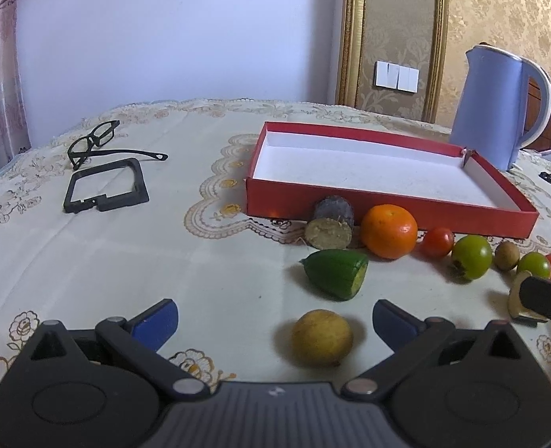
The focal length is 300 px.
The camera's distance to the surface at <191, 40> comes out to 811 mm.
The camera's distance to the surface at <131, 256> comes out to 196 mm.
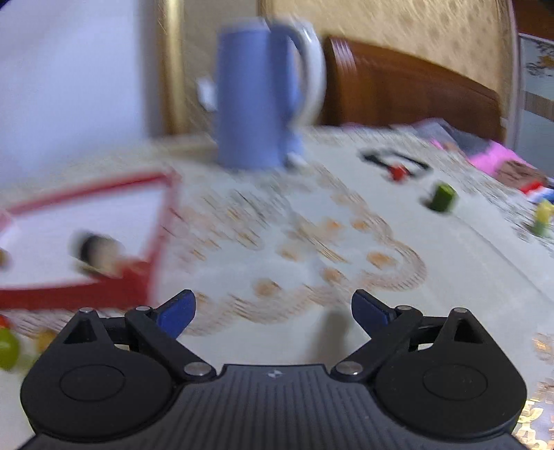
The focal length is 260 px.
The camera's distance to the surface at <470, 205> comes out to 286 mm.
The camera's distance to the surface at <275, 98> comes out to 325 mm.
